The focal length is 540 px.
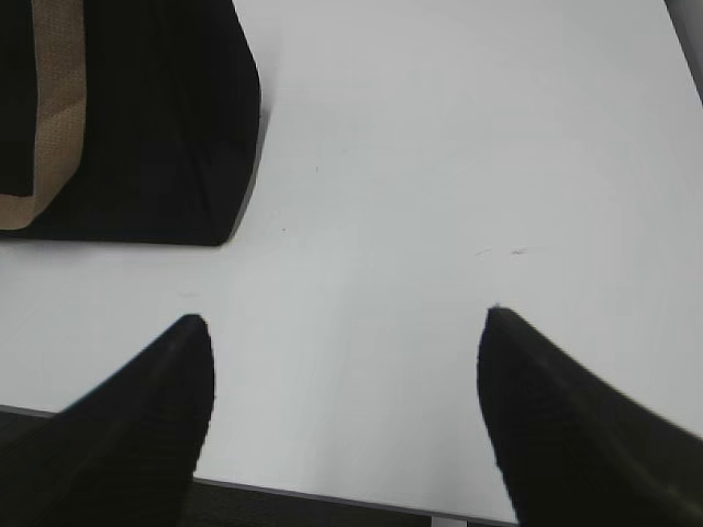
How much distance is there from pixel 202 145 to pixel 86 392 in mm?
167

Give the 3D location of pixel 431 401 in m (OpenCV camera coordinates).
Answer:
(0.047, 0.097, 0.332)

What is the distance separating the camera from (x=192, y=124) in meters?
0.319

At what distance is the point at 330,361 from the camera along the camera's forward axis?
1.133 feet

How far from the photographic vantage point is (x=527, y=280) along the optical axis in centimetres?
38.4

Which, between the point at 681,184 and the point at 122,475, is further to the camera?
the point at 681,184

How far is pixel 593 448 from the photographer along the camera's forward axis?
0.072 meters

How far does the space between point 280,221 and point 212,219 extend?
60 millimetres

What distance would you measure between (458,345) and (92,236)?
25.6 cm

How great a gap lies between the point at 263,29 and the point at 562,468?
0.544m

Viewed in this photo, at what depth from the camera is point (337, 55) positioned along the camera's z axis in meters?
0.528

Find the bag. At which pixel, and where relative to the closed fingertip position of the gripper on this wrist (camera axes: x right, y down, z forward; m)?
[166, 132], offset (-0.107, -0.090, 0.192)

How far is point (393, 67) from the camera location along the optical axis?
0.519 metres

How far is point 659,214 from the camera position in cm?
42.2

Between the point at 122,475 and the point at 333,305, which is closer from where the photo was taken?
the point at 122,475

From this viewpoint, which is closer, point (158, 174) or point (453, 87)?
point (158, 174)

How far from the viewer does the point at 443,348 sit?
0.353 metres

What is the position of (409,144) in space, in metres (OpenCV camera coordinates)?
(0.047, -0.085, 0.461)
